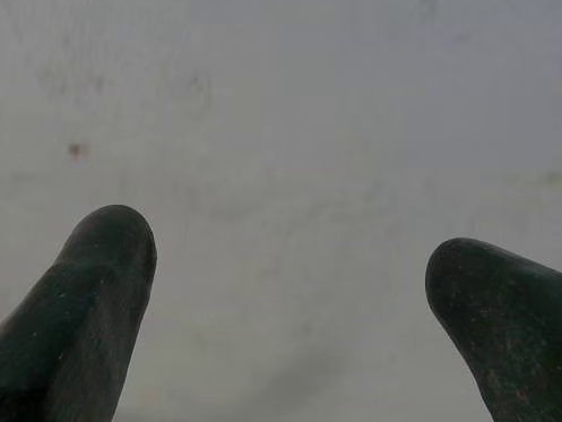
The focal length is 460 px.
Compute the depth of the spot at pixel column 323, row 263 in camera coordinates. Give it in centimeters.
Looks like 37.3 centimeters.
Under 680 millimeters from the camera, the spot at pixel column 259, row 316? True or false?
true
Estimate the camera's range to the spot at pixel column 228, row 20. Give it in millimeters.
The spot at pixel column 228, row 20 sits about 252 millimeters away.
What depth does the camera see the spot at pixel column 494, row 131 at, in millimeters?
Close to 276 millimeters.
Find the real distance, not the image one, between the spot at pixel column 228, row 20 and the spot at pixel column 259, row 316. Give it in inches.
Straight line: 10.7 inches.
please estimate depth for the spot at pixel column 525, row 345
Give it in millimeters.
Somewhere near 73 millimeters.
